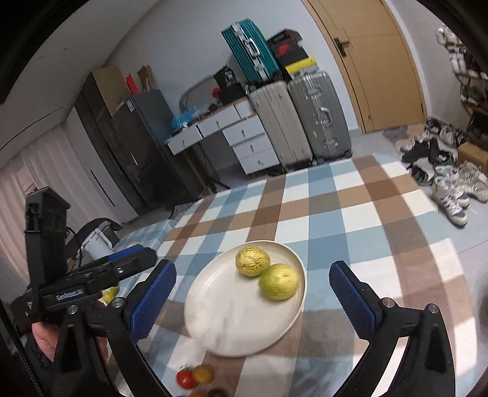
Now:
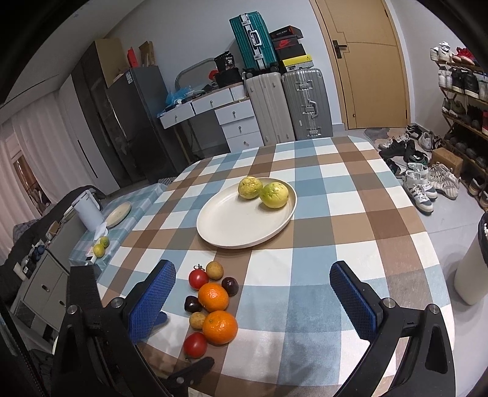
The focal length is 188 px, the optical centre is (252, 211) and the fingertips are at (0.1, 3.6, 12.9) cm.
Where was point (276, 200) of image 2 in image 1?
[281, 293]
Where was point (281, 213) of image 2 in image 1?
[289, 306]
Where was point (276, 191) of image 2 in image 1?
[279, 282]
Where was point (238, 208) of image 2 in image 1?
[237, 290]
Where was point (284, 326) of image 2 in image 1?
out of view
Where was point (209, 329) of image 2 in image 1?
out of view
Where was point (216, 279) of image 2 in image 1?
[205, 383]
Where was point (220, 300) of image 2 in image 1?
out of view
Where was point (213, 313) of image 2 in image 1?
out of view
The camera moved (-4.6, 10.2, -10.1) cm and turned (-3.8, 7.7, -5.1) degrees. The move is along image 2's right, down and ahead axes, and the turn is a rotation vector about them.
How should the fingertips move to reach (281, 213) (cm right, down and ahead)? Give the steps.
In image 1: (289, 306)
Lens distortion: too large to triangulate
Depth ≈ 33.0 cm
Right of the camera = (x - centre x) × depth / focal length = (281 - 252) × 33.0 / 188 = 5.1 cm
Down from the camera = (y - centre y) × depth / focal length = (213 - 211) × 33.0 / 188 = 0.4 cm
From the fingertips = (right, down, depth) - fingertips = (5.1, 0.4, 33.0) - (0.1, 3.6, 12.9) = (5.0, -3.2, 20.1) cm
Between the fingers? no
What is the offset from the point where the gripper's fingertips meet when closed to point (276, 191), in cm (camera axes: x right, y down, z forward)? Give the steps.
In image 1: (279, 282)
Lens distortion: small
Corrected for the turn = (279, 282) rotated by (3.8, -7.7, 5.1) degrees = (248, 269)
Disparity in y = 269 - 191 = 78 px
Pixels from centre = 269 - 211 = 58 px
Depth = (focal length × move down - pixels from centre × move ahead) / disparity = (188 × 10.2 - 58 × (-10.1)) / 78 = (1917.6 - (-585.8)) / 78 = 2503.4 / 78 = 32.1 cm
Right of the camera = (x - centre x) × depth / focal length = (276 - 252) × 32.1 / 188 = 4.1 cm
Down from the camera = (y - centre y) × depth / focal length = (191 - 211) × 32.1 / 188 = -3.4 cm
From the fingertips = (right, down, depth) - fingertips = (4.1, -3.4, 32.1) - (0.1, 3.6, 12.9) = (4.0, -7.0, 19.2) cm
Between the fingers? no
